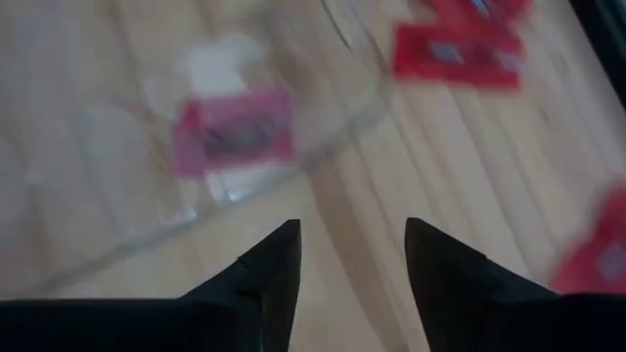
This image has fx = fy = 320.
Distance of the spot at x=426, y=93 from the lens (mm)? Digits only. 280
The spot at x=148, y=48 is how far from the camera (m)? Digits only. 0.298
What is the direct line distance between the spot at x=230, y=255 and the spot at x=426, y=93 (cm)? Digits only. 22.2
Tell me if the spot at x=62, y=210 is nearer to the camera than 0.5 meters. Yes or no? yes
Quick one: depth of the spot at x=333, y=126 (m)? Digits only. 0.281
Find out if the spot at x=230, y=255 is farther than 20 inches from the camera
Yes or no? no
